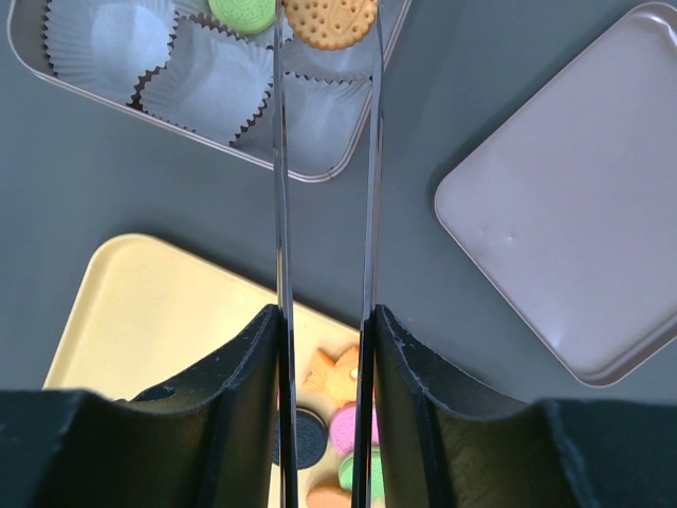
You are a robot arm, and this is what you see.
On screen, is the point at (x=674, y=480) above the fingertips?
no
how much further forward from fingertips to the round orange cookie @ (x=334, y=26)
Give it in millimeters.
91 millimeters
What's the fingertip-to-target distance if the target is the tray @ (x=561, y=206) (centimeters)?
20.0 centimeters
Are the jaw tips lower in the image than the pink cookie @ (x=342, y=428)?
no
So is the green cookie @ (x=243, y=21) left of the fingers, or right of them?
left
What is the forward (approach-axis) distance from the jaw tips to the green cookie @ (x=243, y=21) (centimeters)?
18.3 centimeters
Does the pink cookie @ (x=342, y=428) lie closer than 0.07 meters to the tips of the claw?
no
